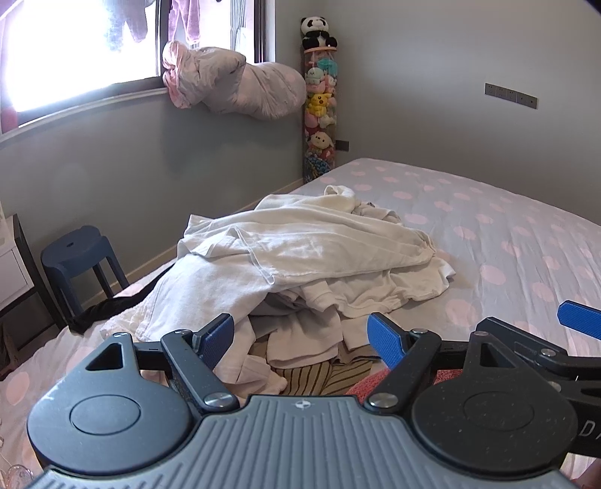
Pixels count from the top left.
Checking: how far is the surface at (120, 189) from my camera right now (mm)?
~1056 millimetres

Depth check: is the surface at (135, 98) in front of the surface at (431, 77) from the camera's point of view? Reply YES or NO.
YES

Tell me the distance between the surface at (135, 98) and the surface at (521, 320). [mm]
~1515 millimetres

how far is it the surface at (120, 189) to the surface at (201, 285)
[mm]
~1027 millimetres

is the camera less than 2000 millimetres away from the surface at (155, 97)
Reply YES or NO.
YES

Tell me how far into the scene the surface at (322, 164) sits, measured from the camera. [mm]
~2102 millimetres

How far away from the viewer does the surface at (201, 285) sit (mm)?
~358 millimetres

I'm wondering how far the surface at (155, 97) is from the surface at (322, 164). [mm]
~1356 millimetres

